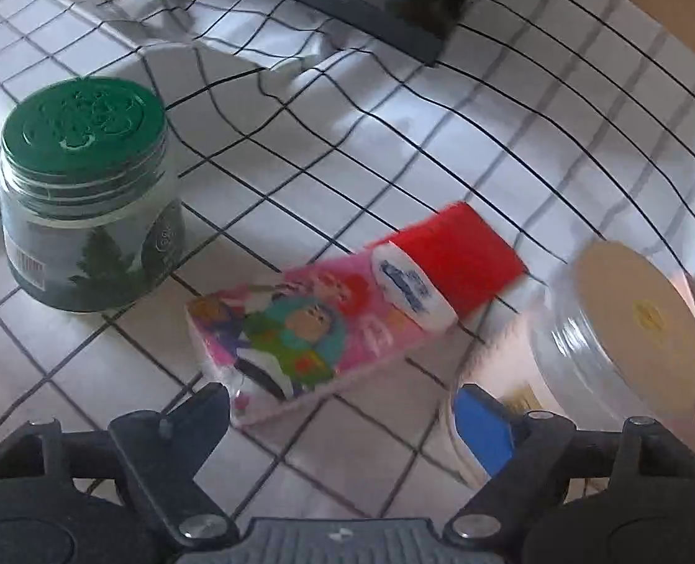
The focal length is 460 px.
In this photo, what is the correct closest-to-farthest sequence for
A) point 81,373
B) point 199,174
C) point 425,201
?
point 81,373
point 199,174
point 425,201

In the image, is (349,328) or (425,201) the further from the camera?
(425,201)

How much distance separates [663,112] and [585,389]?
0.964 ft

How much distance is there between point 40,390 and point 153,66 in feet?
0.657

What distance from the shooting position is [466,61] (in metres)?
0.322

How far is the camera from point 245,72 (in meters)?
0.292

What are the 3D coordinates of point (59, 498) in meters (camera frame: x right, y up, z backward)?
(-0.043, -0.032, -0.053)

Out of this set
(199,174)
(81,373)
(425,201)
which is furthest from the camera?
(425,201)

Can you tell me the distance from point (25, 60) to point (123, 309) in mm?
198

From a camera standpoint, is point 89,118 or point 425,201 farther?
point 425,201

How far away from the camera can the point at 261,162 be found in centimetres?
28.1

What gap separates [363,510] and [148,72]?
0.267m

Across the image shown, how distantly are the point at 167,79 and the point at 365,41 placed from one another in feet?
0.530

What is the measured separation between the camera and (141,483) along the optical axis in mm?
63

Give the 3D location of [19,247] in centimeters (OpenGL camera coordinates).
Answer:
(-12.8, 1.3, -14.5)

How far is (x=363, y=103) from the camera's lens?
321 millimetres

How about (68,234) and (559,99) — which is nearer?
(68,234)

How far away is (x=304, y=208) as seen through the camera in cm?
26.6

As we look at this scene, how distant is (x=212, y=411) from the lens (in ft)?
0.349

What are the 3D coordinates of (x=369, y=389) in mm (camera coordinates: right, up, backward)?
(10, -49, -204)

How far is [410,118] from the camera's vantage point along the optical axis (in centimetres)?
31.8

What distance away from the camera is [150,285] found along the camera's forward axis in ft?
0.583

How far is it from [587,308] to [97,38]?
1.038 feet
